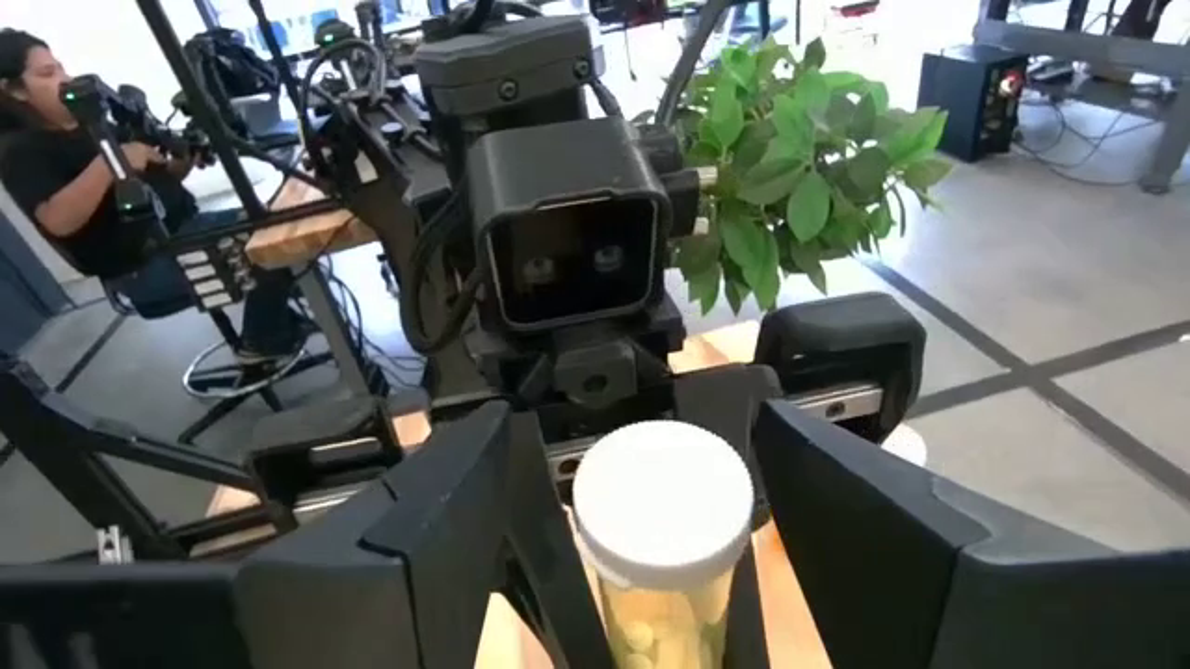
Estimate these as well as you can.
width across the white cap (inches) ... 1
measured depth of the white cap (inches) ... 3
